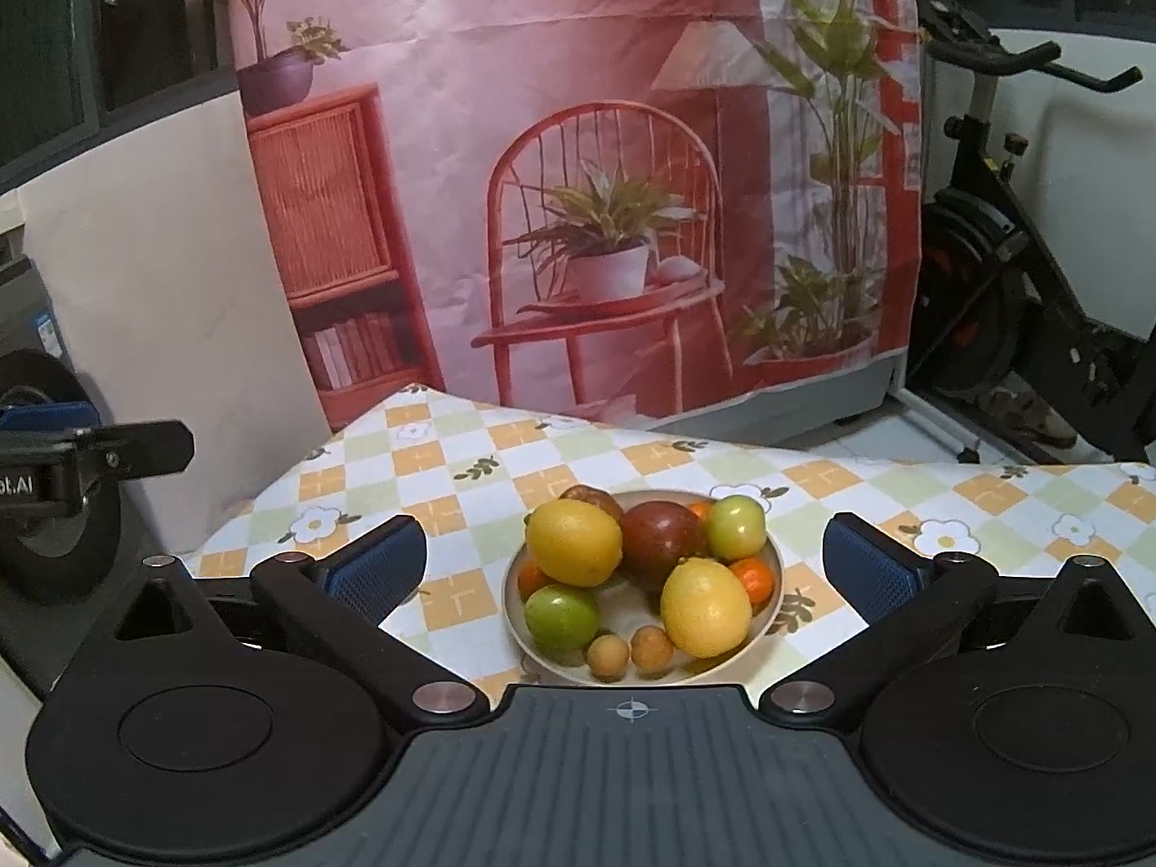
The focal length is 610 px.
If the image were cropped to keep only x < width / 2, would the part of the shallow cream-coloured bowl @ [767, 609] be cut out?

Yes

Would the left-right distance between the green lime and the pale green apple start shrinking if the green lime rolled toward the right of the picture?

Yes

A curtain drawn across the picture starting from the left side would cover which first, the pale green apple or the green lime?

The green lime

